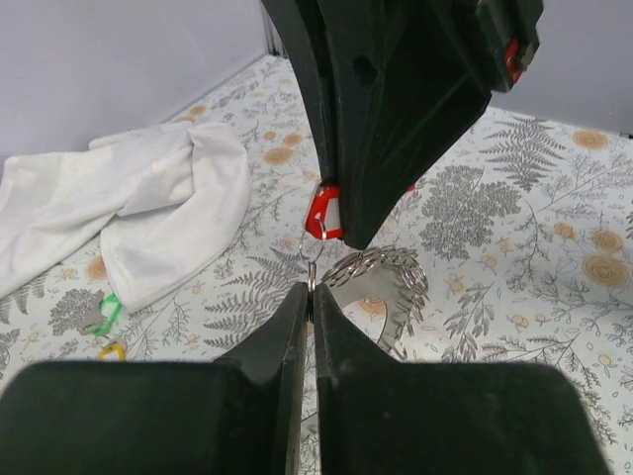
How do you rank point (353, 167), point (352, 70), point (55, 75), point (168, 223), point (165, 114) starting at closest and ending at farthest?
point (352, 70) → point (353, 167) → point (168, 223) → point (55, 75) → point (165, 114)

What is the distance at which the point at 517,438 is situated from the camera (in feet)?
0.101

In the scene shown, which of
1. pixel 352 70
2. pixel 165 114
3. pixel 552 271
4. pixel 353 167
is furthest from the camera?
pixel 165 114

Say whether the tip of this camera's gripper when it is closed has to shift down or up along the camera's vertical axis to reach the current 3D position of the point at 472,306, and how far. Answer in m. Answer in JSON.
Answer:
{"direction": "down", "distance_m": 0.041}

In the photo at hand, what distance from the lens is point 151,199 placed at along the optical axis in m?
0.466

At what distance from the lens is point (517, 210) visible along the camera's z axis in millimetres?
430

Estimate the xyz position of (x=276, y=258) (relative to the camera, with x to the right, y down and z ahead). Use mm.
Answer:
(-46, 18, 423)

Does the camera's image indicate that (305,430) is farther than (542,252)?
No

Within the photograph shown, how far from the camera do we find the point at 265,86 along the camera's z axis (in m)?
0.682

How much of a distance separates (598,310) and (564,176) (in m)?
0.184

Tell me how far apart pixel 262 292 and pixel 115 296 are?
0.162 meters

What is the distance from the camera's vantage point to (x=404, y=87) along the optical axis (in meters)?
0.131

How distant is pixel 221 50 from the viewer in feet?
2.338

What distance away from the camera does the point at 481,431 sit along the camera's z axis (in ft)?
0.102

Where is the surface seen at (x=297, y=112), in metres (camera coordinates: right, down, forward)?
(-0.034, -0.208, 0.613)

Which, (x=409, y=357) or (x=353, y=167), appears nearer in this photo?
(x=353, y=167)

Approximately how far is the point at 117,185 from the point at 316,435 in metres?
0.382

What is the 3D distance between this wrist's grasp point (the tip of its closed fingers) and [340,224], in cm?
3.1

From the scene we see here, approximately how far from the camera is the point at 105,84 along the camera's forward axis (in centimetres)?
56.8

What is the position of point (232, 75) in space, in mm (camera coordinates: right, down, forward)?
(-167, -324, 743)

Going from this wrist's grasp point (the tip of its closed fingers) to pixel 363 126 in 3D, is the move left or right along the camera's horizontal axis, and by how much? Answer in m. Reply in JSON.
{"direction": "right", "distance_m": 0.018}

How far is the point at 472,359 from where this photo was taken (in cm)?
32.6

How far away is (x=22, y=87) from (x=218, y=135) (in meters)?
0.264

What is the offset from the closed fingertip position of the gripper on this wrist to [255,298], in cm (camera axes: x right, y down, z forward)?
(-6.0, 3.8, 24.3)

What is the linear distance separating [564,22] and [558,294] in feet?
1.275

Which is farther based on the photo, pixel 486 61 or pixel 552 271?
pixel 552 271
